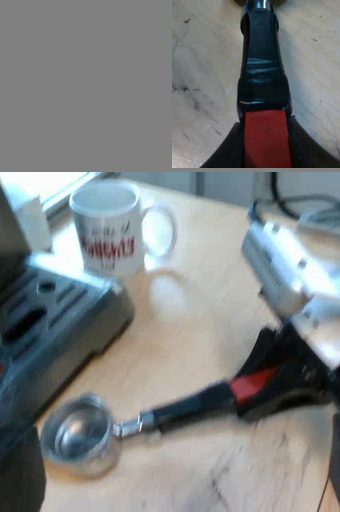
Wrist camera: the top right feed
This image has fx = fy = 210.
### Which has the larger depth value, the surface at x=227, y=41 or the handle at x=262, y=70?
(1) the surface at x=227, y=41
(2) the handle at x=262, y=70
1

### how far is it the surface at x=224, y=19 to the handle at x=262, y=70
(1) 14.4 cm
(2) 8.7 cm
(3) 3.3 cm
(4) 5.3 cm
2

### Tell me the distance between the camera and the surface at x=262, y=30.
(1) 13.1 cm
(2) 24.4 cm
1

